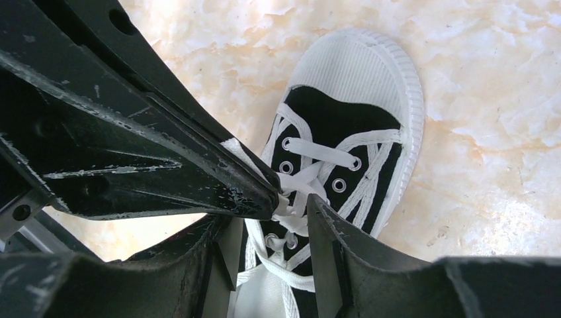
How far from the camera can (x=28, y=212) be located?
10.9 centimetres

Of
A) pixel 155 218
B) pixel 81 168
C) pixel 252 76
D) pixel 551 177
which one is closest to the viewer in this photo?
pixel 81 168

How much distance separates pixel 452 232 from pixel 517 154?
6.1 centimetres

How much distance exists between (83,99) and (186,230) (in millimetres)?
49

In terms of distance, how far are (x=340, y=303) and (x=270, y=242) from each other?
9.7cm

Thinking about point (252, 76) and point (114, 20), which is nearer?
point (114, 20)

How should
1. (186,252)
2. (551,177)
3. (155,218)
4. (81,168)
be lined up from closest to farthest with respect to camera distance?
(186,252)
(81,168)
(551,177)
(155,218)

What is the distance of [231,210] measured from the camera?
109 mm

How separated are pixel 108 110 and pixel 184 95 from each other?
2.5 cm

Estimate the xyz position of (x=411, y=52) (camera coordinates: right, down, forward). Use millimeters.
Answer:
(90, -75, 196)

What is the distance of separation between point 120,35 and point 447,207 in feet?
0.658

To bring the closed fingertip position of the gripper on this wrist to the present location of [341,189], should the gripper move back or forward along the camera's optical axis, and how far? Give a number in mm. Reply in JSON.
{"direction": "forward", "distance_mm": 24}

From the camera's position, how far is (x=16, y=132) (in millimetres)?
90

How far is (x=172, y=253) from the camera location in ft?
0.245

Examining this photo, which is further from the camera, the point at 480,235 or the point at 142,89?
the point at 480,235

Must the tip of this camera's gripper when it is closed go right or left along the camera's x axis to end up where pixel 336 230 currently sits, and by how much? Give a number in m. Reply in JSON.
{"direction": "right", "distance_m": 0.022}

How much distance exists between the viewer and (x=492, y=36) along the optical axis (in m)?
0.176

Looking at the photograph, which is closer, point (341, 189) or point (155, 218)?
point (341, 189)

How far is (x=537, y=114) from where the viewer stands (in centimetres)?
16.7

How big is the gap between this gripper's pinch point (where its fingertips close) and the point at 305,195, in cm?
2.7

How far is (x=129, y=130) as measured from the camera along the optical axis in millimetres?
86

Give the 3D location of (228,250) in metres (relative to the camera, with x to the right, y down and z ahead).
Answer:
(-0.019, 0.033, 0.106)

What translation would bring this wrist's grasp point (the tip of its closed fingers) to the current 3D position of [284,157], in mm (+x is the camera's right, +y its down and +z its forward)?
(6, -23, 32)

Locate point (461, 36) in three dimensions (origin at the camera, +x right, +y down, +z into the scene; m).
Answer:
(0.117, -0.081, 0.183)

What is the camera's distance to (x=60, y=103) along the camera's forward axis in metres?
0.095

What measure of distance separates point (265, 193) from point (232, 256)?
1.27 inches

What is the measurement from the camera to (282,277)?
16.2cm
